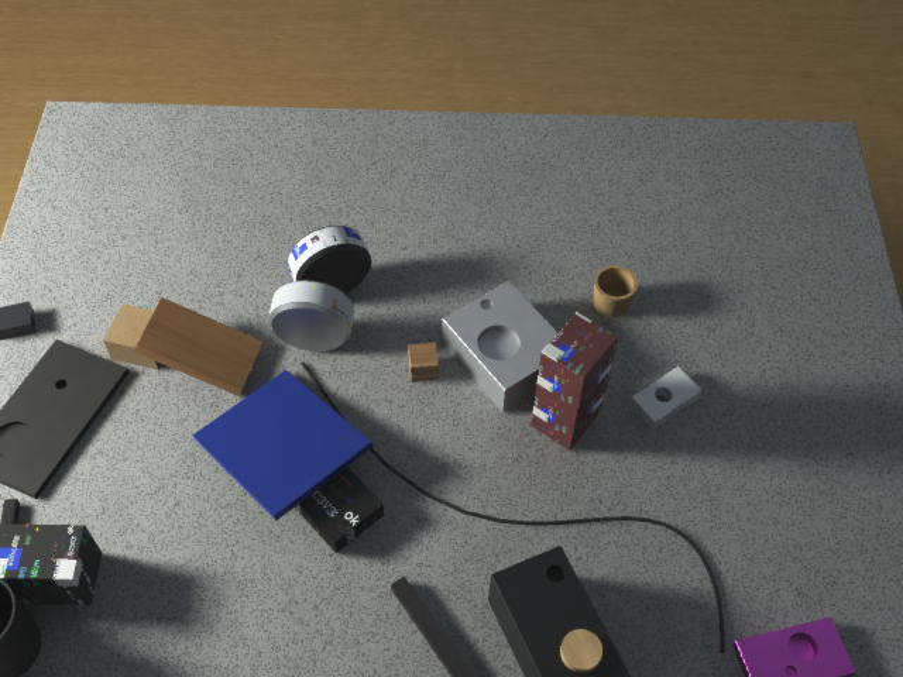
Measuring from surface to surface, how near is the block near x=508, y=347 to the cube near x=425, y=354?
about 0.6 inches
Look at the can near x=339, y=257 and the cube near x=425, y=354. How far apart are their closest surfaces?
about 4.1 inches
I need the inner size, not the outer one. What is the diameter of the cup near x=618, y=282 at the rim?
about 1.5 inches
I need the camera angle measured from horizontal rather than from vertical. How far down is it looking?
about 55°
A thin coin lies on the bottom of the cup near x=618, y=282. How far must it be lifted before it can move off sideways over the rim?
about 1.3 inches
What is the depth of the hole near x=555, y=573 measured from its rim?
about 0.5 inches
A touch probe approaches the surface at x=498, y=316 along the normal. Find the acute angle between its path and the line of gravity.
about 1°
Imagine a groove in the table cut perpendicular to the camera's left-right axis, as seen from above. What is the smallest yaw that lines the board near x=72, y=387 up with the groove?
about 23°
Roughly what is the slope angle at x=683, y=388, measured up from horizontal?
about 0°
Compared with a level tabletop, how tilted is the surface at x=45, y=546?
about 0°
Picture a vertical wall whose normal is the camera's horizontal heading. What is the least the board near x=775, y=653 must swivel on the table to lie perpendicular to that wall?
about 75°
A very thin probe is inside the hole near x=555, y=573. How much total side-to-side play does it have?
about 0.6 inches
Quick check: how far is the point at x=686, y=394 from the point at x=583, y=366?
about 6.9 inches
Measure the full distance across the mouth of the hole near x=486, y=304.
about 0.5 inches
